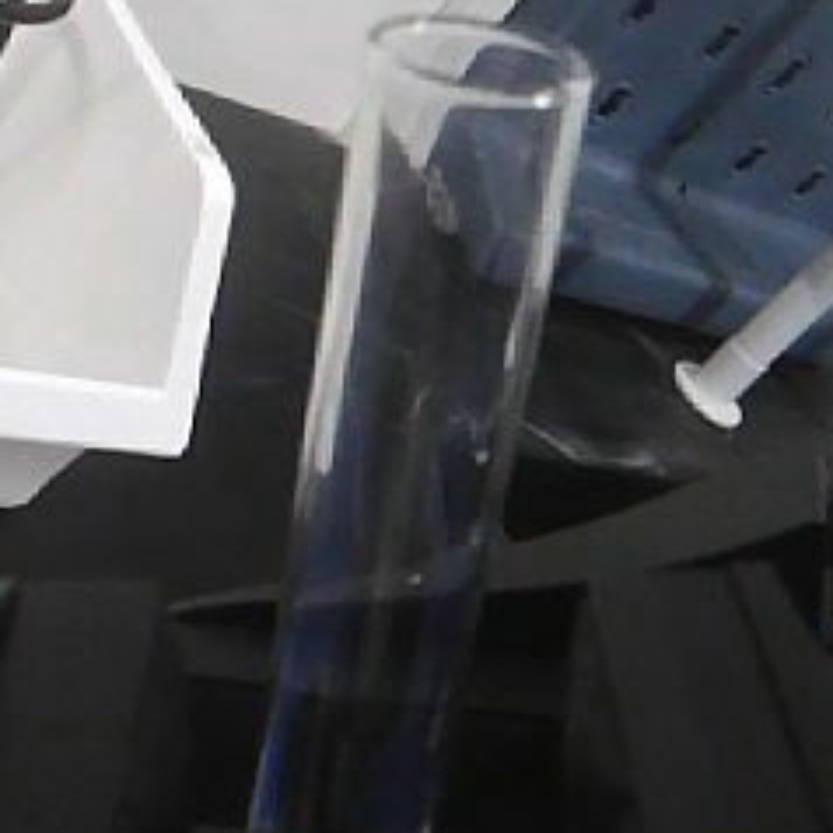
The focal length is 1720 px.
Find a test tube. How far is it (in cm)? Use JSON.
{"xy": [470, 113], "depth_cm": 12.3}
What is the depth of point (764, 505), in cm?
18.8
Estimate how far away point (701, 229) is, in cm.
95.8
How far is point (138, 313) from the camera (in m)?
0.475
